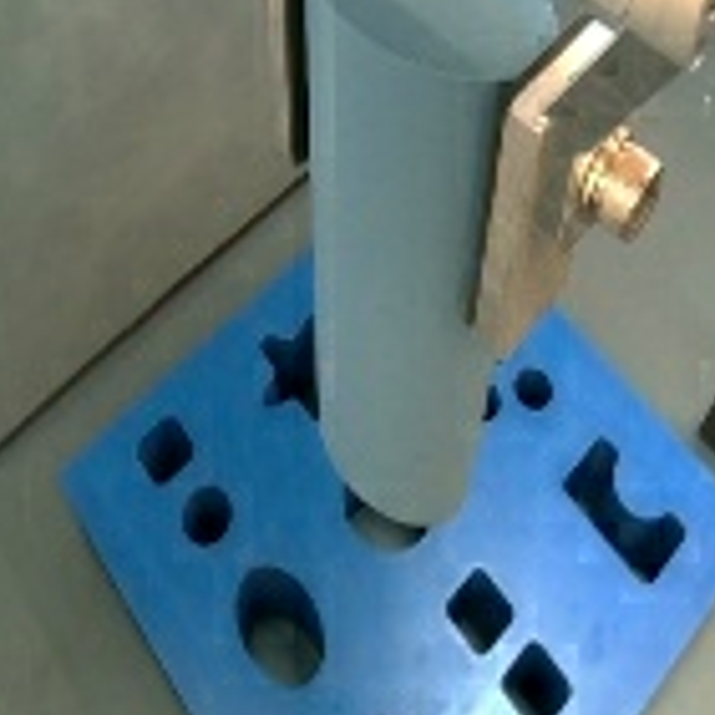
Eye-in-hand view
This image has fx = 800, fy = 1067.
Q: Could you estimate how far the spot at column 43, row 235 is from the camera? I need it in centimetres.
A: 42 cm
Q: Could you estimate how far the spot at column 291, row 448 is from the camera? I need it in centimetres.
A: 37 cm
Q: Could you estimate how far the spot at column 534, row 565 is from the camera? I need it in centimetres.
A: 35 cm
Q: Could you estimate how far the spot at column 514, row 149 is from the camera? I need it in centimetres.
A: 12 cm
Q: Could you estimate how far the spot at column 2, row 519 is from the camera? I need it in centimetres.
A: 41 cm
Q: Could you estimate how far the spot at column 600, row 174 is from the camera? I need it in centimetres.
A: 12 cm
